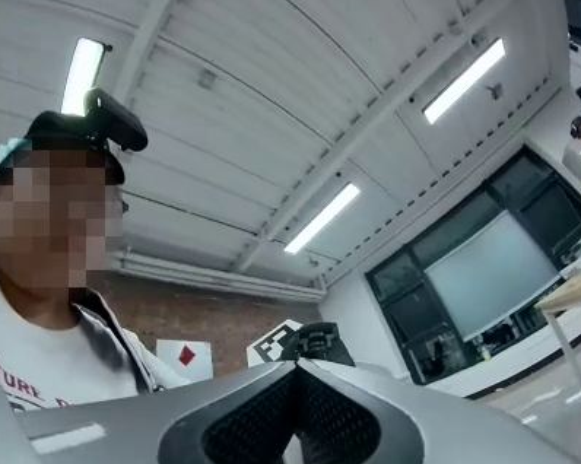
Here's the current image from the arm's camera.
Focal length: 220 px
**Is pixel (498, 260) nearer to the camera than pixel (384, 250), or the other way round?**
The nearer one is pixel (498, 260).

**Depth to pixel (451, 113), please. I need it in m.**
It's about 2.15 m away.

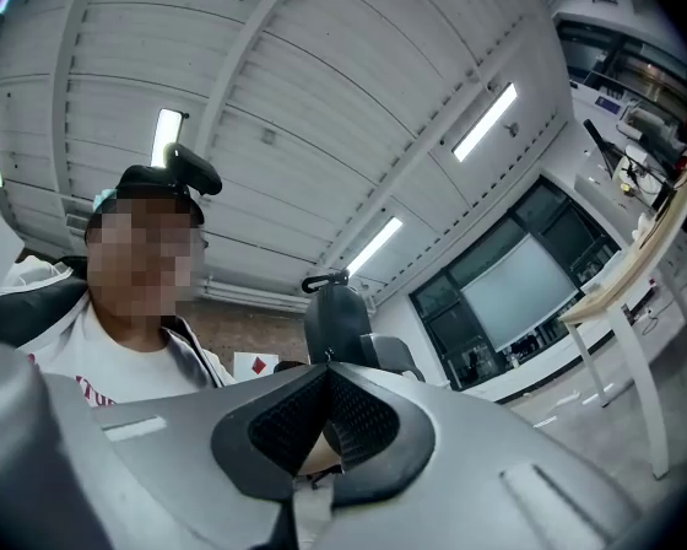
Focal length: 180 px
**Is pixel (238, 307) nearer to the camera than pixel (276, 238), or the other way round?**
The nearer one is pixel (276, 238).

**Depth to pixel (490, 165), please. I need it in m.**
It's about 2.20 m away.

